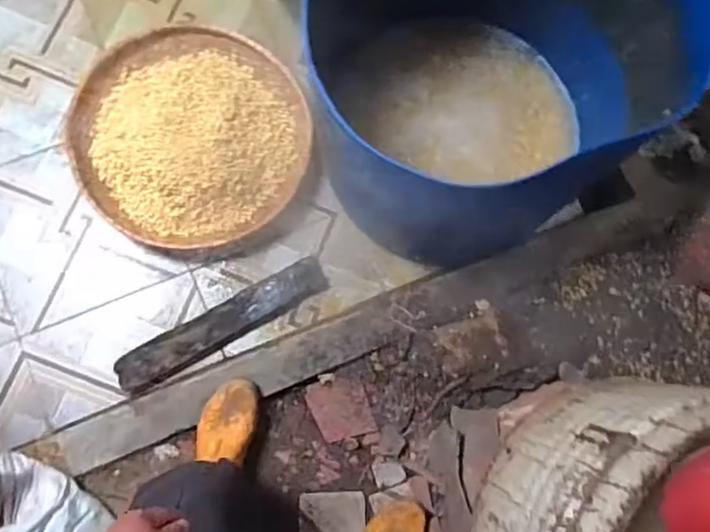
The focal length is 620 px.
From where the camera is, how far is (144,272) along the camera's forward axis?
144.3 centimetres

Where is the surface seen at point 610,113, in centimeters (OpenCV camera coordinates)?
(55.6, -33.3, 134.7)

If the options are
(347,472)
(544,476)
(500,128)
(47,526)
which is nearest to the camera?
(544,476)

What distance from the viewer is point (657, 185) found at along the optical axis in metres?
1.431

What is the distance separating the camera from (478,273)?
56.18 inches

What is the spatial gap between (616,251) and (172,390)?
3.266 ft

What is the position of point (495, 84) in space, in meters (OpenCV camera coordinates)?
(0.327, -0.423, 1.438)

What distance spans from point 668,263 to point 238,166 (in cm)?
99.4

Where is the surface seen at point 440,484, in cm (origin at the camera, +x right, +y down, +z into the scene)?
(17.8, 45.4, 128.5)

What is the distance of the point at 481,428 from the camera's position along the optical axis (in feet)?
3.883

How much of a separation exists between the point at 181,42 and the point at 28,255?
0.629m

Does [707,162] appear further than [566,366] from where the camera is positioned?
Yes

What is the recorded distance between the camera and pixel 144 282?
1444 millimetres

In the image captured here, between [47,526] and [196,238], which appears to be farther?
[196,238]

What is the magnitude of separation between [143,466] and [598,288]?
1.028 m

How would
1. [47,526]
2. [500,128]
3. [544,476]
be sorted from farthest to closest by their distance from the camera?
[500,128]
[47,526]
[544,476]

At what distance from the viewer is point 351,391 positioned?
131.3cm

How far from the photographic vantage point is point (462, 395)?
129.0 cm

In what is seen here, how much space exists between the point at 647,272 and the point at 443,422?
1.853ft

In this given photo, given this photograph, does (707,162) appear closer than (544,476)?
No

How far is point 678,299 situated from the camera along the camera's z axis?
1375 mm

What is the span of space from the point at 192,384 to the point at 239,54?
808 millimetres

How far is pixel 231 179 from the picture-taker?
55.68 inches
